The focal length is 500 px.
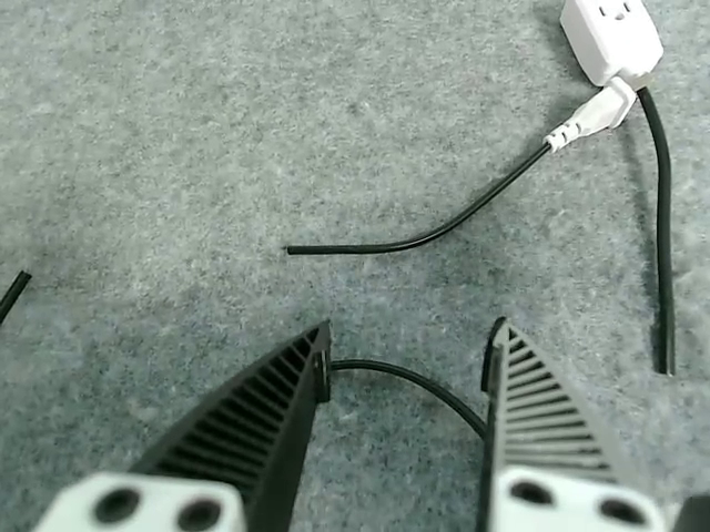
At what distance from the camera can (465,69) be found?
0.799 feet

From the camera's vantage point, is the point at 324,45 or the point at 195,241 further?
the point at 324,45

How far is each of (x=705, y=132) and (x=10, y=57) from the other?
0.34 m

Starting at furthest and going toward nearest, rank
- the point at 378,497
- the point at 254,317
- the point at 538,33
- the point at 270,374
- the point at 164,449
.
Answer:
the point at 538,33 > the point at 254,317 > the point at 378,497 > the point at 270,374 > the point at 164,449

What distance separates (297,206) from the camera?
0.22 m

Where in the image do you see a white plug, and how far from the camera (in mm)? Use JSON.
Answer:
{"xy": [588, 114], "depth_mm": 214}

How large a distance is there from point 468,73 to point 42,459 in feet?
0.80

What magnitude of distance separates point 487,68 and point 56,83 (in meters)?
0.22

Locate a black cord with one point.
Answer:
[414, 380]

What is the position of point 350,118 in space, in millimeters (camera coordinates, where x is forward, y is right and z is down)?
(236, -2, -70)

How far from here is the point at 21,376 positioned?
197 millimetres

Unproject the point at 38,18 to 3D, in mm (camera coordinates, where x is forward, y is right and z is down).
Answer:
(274, -174, -136)

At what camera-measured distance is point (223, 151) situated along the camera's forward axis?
0.23 metres

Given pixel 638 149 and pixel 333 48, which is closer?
pixel 638 149

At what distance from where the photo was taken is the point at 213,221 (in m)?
0.22

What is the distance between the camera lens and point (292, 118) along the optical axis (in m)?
0.24

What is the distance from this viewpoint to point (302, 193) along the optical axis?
222 millimetres

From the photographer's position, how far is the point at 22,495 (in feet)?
0.59

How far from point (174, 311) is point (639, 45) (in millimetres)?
230
